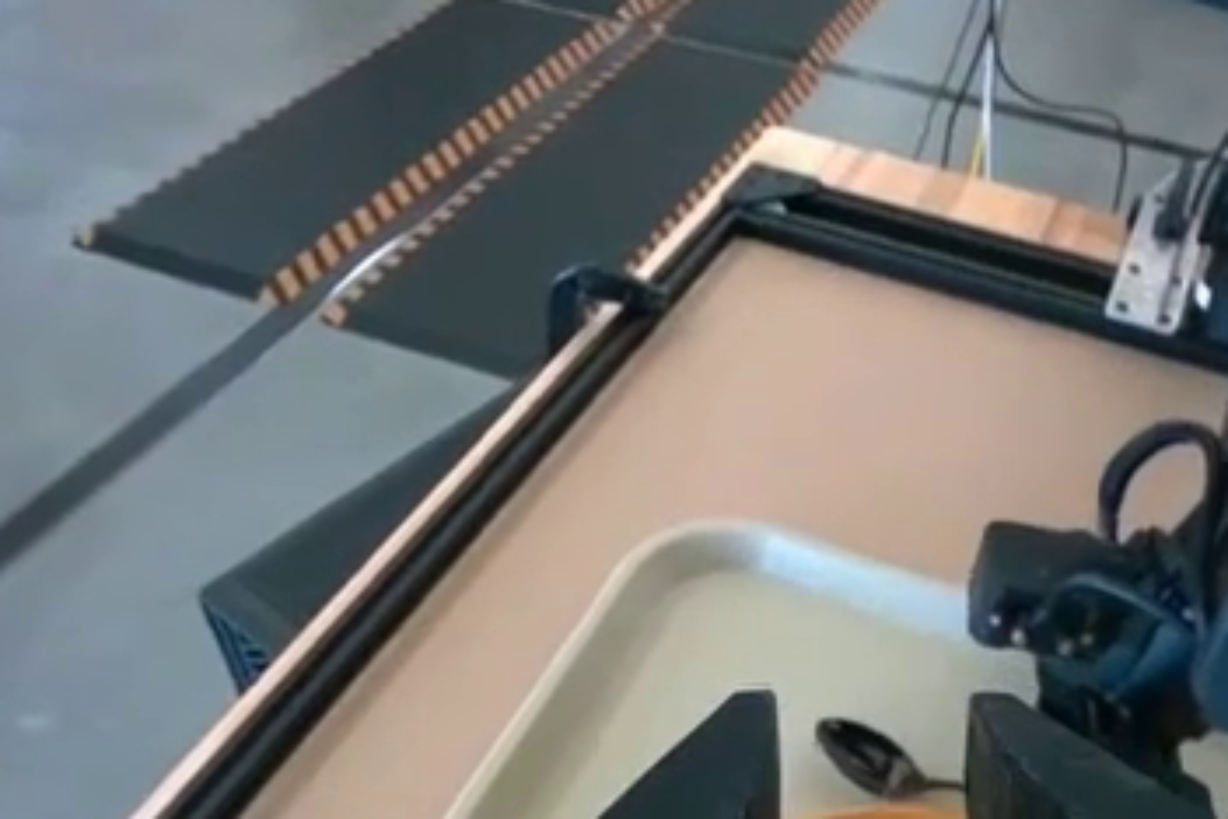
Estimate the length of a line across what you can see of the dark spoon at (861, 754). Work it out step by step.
Physical span ≈ 5.9 cm
Edge pixels: (816, 726), (923, 793)
Apparent span = √((923 - 816)² + (793 - 726)²) = 126 px
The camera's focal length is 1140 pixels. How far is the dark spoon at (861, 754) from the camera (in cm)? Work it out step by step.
Depth = focal length · physical span / apparent span = 1140 · 5.9 / 126 = 53.4 cm
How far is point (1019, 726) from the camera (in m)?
0.096
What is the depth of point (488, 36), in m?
3.516
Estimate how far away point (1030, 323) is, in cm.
82.3
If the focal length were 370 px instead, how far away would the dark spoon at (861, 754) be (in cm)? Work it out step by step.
Depth = focal length · physical span / apparent span = 370 · 5.9 / 126 = 17.3 cm
